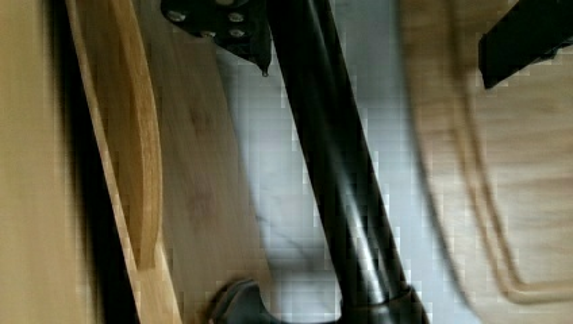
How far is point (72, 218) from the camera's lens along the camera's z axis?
0.333 ft

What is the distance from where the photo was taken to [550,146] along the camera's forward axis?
187mm

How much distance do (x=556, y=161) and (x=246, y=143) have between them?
148 millimetres

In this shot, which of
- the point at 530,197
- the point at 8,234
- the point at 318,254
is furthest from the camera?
the point at 318,254

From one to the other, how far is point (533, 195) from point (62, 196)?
0.609 ft

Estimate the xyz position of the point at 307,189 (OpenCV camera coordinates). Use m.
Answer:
(0.008, 0.017, 0.223)

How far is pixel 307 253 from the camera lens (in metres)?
0.222

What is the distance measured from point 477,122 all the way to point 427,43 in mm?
43

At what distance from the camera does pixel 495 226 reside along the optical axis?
0.625ft

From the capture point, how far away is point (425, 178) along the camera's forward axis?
8.05 inches

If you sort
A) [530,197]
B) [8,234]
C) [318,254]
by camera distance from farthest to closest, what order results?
[318,254] → [530,197] → [8,234]

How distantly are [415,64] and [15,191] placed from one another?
0.546ft

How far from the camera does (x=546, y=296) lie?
187 mm

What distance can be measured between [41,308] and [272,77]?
155 mm

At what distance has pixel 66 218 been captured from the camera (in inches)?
3.99

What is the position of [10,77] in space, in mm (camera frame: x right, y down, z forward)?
(-71, -20, 105)

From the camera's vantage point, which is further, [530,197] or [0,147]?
[530,197]

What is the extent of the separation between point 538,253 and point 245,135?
15.1cm

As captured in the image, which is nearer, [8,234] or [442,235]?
[8,234]

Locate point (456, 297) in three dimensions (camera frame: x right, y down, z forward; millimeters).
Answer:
(81, 70, 209)

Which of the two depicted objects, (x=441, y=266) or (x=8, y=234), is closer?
(x=8, y=234)

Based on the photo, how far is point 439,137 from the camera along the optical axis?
0.195 metres

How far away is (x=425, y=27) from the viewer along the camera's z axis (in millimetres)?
197
